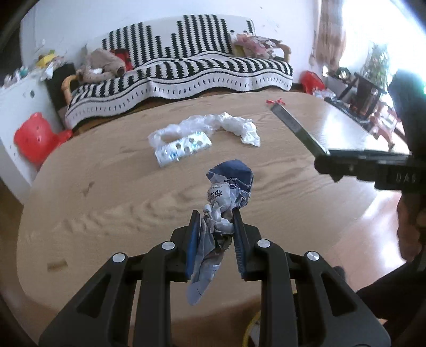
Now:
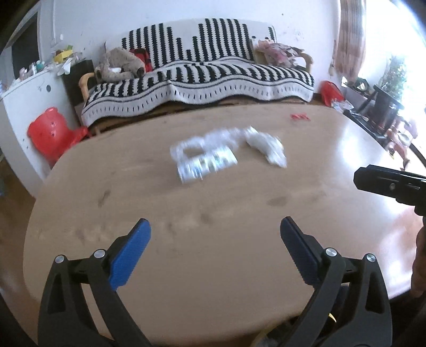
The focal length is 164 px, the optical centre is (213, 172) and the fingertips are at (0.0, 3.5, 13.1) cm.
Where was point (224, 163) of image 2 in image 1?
[200, 146]
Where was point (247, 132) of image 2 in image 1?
[221, 117]
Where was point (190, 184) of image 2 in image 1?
[168, 167]
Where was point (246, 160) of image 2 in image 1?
[220, 142]
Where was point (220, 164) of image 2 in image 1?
[195, 147]
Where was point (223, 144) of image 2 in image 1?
[198, 129]
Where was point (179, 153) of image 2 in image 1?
[157, 140]
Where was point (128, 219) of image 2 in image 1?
[111, 205]
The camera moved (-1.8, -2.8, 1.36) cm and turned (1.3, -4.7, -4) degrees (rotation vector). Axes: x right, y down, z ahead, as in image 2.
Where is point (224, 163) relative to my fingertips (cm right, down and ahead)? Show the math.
Same point in image 1: (200, 146)
Lens distortion: small
With the camera's turn undone = (200, 146) rotated by (-1.3, 4.7, 4) degrees = (215, 149)
Parallax in y = 149 - 163 = -14 px
Pixels from centre = 149 - 172 = -23 px
Depth = (focal length * move down - pixels from centre * move ahead) / parallax = (164 * (-2.8) - (-23) * 1.36) / (-14) = (-459.2 - (-31.28)) / (-14) = -427.92 / (-14) = 30.6 cm
Right of the camera = (x - centre x) * depth / focal length = (224 - 213) * 30.6 / 164 = 2.1 cm
Down from the camera = (y - centre y) * depth / focal length = (163 - 172) * 30.6 / 164 = -1.7 cm
Offset = (right, down, depth) - fingertips = (2.1, -1.7, 30.6) - (0.0, 3.5, 13.1) = (2.1, -5.2, 17.5) cm
Between the fingers? no
